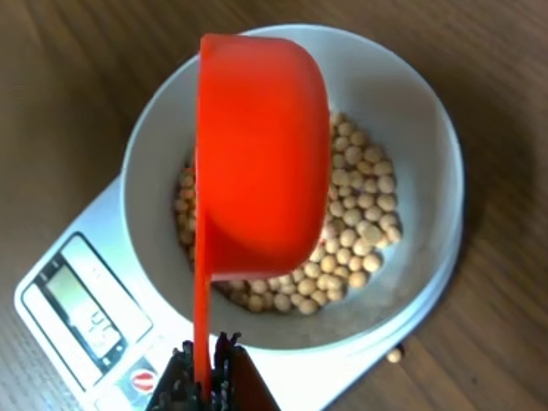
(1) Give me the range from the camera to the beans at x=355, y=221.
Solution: 20.3 cm
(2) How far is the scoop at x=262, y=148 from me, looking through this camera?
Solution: 9.2 cm
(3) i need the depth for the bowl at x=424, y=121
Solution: 17.6 cm
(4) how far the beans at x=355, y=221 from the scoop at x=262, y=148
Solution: 11.7 cm
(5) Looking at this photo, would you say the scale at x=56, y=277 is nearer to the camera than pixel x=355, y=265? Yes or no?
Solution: no
